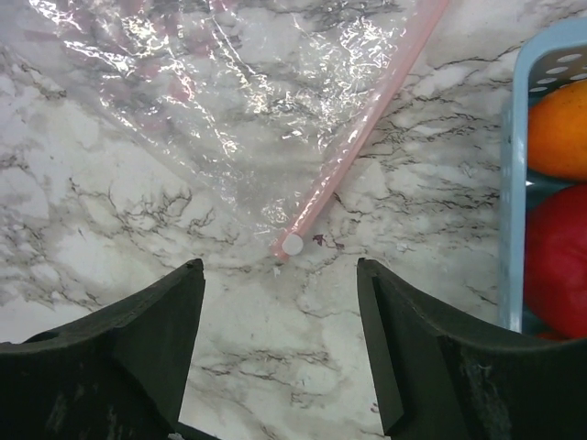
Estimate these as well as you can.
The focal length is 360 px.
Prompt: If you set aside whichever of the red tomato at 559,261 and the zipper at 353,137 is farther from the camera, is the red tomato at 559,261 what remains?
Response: yes

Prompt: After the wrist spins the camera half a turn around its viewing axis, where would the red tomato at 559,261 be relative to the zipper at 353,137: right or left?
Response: left

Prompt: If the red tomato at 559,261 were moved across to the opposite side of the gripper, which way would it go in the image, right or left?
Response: left

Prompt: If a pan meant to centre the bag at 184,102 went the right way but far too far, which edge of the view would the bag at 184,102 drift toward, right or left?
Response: right

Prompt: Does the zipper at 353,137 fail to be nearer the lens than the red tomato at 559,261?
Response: yes

